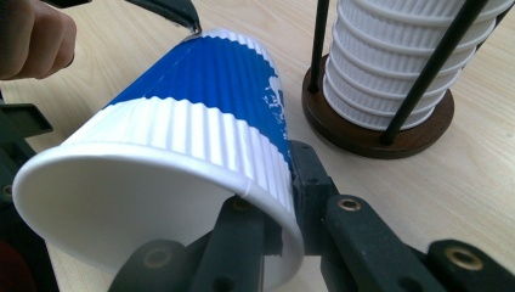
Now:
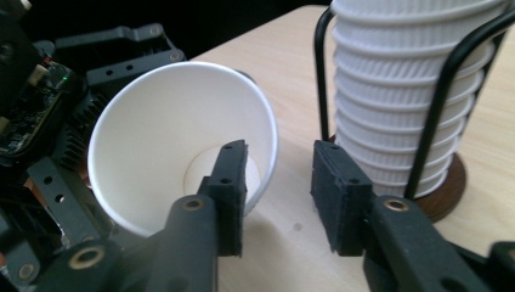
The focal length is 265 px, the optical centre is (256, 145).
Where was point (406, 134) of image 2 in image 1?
[412, 54]
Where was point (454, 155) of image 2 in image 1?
[447, 90]
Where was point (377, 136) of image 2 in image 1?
[378, 54]
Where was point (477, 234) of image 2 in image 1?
[448, 169]
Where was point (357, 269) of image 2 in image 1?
hidden
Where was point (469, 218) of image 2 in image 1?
[444, 154]
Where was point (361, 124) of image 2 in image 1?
[364, 37]
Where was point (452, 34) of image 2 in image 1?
out of view
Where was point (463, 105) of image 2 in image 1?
[486, 26]
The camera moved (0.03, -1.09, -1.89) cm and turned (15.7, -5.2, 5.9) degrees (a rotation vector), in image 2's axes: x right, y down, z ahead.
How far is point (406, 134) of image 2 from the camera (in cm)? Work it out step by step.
Match in image 1: (412, 54)
Lens distortion: small
With the camera's turn undone = (412, 54) rotated by (-15.7, 5.2, -5.9) degrees = (428, 111)
Parallax in y = 111 - 134 = -23 px
Pixels from centre = 111 - 145 = -34 px
Depth = (focal length * move down - pixels from centre * move ahead) / parallax = (265 * (-1.09) - (-34) * (-1.89)) / (-23) = (-288.85 - 64.26) / (-23) = -353.11 / (-23) = 15.4 cm
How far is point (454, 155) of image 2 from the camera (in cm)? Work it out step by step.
Match in image 1: (447, 90)
Lens distortion: small
With the camera's turn undone = (447, 90) rotated by (-15.7, 5.2, -5.9) degrees = (476, 141)
Parallax in x = 476 - 454 = 22 px
Pixels from centre = 476 - 256 = 220 px
Depth = (focal length * move right - pixels from centre * move ahead) / parallax = (265 * 0.03 - 220 * (-1.89)) / 22 = (7.95 - (-415.8)) / 22 = 423.75 / 22 = 19.3 cm
